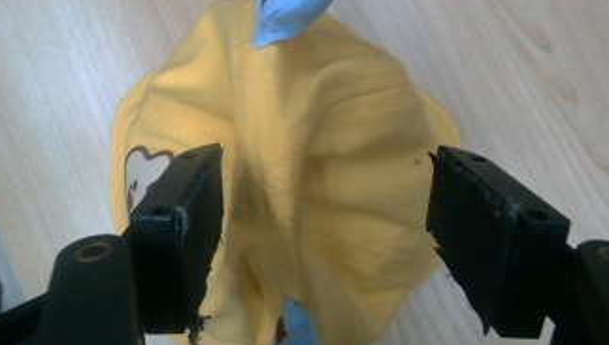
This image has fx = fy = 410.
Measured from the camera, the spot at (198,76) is 4.7 in away.
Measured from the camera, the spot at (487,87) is 10.2 in away.
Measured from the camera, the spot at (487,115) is 10.1 in away.
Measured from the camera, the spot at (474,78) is 10.1 in away.
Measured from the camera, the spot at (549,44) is 10.3 in away.
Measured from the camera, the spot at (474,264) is 3.3 in away.
